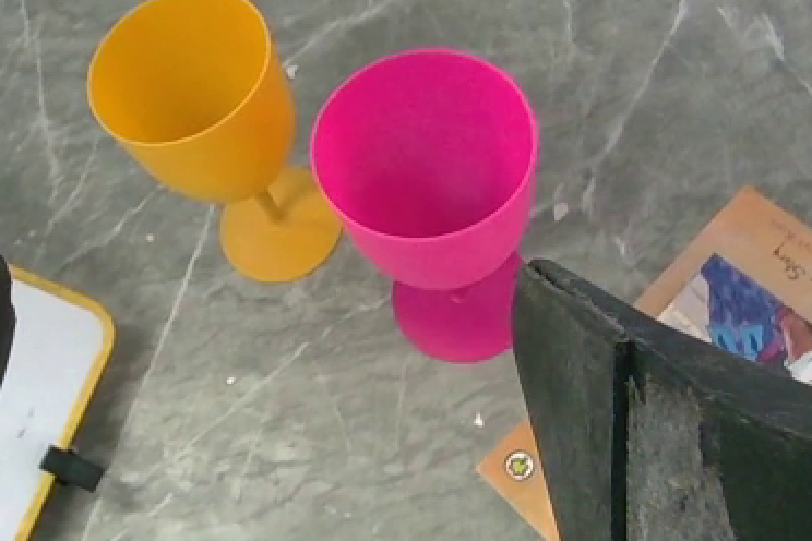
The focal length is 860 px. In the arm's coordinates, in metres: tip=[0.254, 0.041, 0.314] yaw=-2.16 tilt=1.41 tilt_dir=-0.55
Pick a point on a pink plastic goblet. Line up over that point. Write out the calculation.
Pink plastic goblet: at (424, 142)
Going straight down, the gripper lands at: (464, 518)
Gap right in the picture ≈ 0.008 m, ignoring height (the point only appears left of the landing spot because of the viewpoint)
Gap up in the picture ≈ 0.137 m
Picture right, in the arm's axes = (cos(yaw), sin(yaw)) = (cos(-2.16), sin(-2.16)) = (-0.556, -0.831)
Picture up, in the arm's axes = (-sin(yaw), cos(yaw)) = (0.831, -0.556)
Move = gap right · picture right + gap up · picture up = 0.008 · (-0.556, -0.831) + 0.137 · (0.831, -0.556) = (0.109, -0.083) m
Goal = tip + move = (0.254, 0.041) + (0.109, -0.083) = (0.363, -0.042) m
Length of the move = √(0.109² + (-0.083)²) = 0.137 m
Lined up already (within 0.02 m)? 0.137 ≥ 0.02, so no
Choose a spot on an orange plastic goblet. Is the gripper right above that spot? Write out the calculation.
Orange plastic goblet: at (186, 79)
Going straight down, the gripper lands at: (464, 518)
Gap right in the picture ≈ -0.104 m
Gap up in the picture ≈ 0.189 m
Picture right, in the arm's axes = (cos(yaw), sin(yaw)) = (cos(-2.16), sin(-2.16)) = (-0.556, -0.831)
Picture up, in the arm's axes = (-sin(yaw), cos(yaw)) = (0.831, -0.556)
Move = gap right · picture right + gap up · picture up = -0.104 · (-0.556, -0.831) + 0.189 · (0.831, -0.556) = (0.215, -0.019) m
Goal = tip + move = (0.254, 0.041) + (0.215, -0.019) = (0.469, 0.022) m
Length of the move = √(0.215² + (-0.019)²) = 0.216 m
Lined up (within 0.02 m)? 0.216 ≥ 0.02, so no
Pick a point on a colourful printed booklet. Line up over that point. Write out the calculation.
Colourful printed booklet: at (760, 286)
Going straight down, the gripper lands at: (464, 518)
Gap right in the picture ≈ 0.152 m
Gap up in the picture ≈ 0.098 m
Picture right, in the arm's axes = (cos(yaw), sin(yaw)) = (cos(-2.16), sin(-2.16)) = (-0.556, -0.831)
Picture up, in the arm's axes = (-sin(yaw), cos(yaw)) = (0.831, -0.556)
Move = gap right · picture right + gap up · picture up = 0.152 · (-0.556, -0.831) + 0.098 · (0.831, -0.556) = (-0.003, -0.181) m
Goal = tip + move = (0.254, 0.041) + (-0.003, -0.181) = (0.251, -0.140) m
Length of the move = √((-0.003)² + (-0.181)²) = 0.181 m
Lined up already (within 0.02 m)? 0.181 ≥ 0.02, so no
